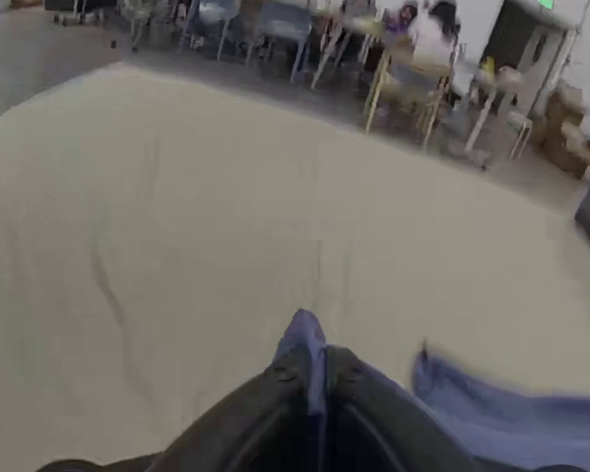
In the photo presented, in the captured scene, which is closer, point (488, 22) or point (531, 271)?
point (531, 271)

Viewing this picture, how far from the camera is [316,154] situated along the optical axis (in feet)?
3.19

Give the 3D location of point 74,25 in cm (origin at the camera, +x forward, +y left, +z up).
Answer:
(371.0, 324.0, 289.6)

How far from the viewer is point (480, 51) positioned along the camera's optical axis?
15.733 ft

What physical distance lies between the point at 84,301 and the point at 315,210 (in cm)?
48.8

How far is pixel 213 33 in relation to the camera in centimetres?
320.7

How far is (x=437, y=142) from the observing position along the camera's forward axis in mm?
3114

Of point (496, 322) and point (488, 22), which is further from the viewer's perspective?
point (488, 22)

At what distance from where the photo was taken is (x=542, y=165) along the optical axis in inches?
154.92

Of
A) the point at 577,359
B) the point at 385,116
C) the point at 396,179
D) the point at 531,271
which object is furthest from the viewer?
the point at 385,116

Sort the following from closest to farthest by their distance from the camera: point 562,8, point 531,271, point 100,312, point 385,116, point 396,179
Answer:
point 100,312
point 531,271
point 396,179
point 385,116
point 562,8

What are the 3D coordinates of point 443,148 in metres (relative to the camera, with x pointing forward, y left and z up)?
(3.030, -1.415, 0.818)

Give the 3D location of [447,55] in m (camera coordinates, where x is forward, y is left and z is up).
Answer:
(2.315, -1.205, 1.414)

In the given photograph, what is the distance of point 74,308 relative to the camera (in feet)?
1.39

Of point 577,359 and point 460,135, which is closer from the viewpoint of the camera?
point 577,359

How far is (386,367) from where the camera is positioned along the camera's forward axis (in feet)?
1.59

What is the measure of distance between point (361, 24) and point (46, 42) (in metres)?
3.62

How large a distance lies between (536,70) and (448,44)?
464.5 centimetres

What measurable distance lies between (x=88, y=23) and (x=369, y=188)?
5352 millimetres

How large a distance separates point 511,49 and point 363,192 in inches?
266.81

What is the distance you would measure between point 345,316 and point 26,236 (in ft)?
1.81

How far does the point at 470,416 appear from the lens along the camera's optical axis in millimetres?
435

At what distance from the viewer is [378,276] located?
0.63 meters
